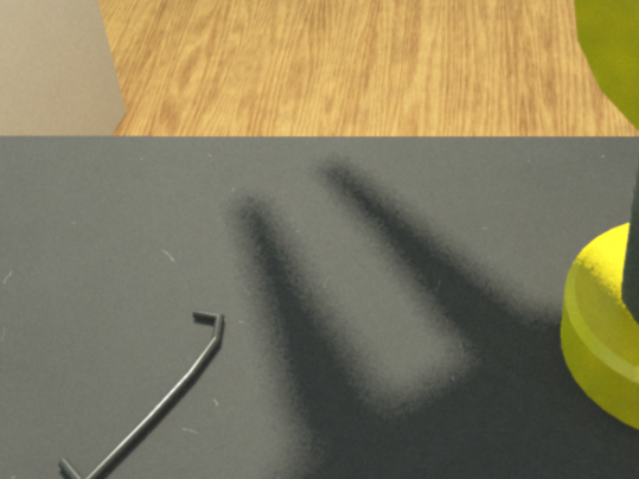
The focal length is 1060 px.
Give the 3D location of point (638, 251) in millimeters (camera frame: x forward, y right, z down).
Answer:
(425, 128, 5)

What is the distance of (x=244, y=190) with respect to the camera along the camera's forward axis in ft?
1.933

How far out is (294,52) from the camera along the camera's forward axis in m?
1.857

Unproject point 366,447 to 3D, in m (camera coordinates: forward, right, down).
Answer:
(0.451, 0.020, 0.089)

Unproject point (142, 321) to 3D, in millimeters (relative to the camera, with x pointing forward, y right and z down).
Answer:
(519, -87, 40)

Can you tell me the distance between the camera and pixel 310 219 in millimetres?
565

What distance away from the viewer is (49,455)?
46.2cm

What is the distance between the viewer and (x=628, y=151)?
0.585 metres

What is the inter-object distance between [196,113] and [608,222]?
1.267 meters

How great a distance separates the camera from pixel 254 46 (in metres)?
1.884

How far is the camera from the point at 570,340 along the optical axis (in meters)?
0.457

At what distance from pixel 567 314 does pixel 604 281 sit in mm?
23

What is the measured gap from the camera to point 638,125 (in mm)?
367

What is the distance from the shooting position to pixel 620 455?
0.436 meters

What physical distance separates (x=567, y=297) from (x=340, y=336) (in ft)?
0.352

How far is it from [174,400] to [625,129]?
1271 mm
